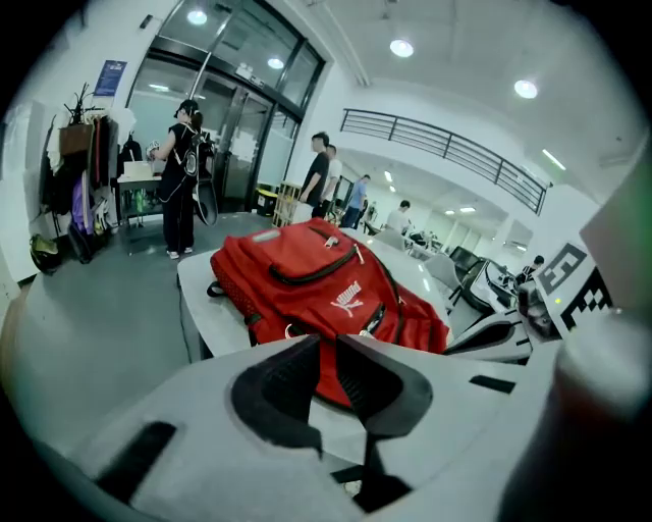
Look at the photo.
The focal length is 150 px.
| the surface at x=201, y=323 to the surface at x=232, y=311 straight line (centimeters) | 5.3 |
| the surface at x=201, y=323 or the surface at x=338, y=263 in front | surface at x=201, y=323 |
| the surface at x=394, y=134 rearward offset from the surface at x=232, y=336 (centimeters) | 301.5 |
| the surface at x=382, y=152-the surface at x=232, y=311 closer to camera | surface at x=232, y=311 |
